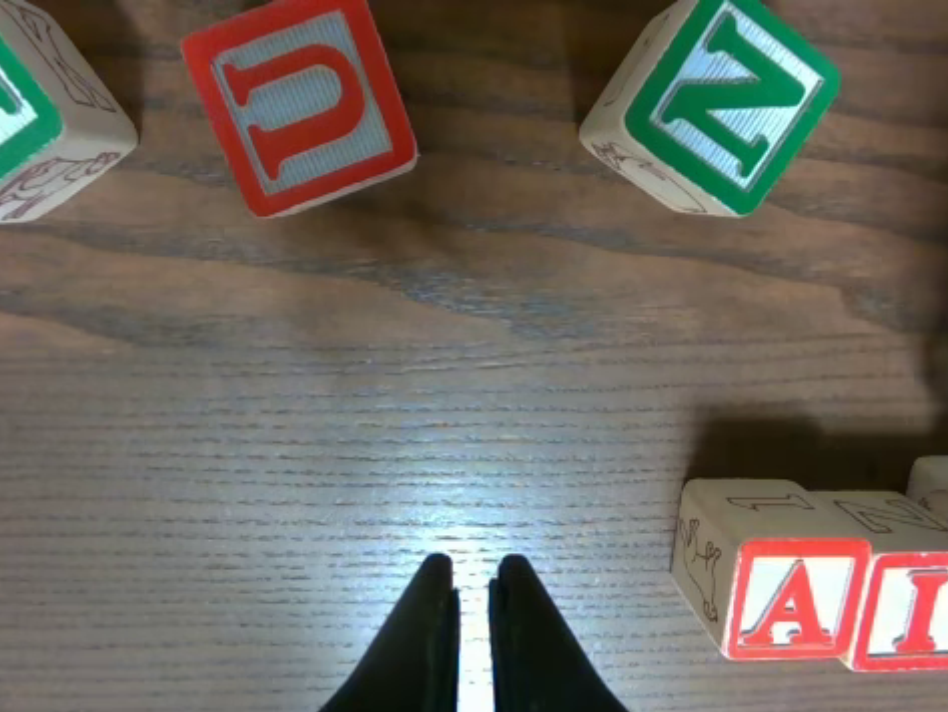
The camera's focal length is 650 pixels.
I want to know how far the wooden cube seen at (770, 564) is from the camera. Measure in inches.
About 5 in

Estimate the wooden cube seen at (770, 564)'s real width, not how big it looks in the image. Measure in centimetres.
About 4 cm

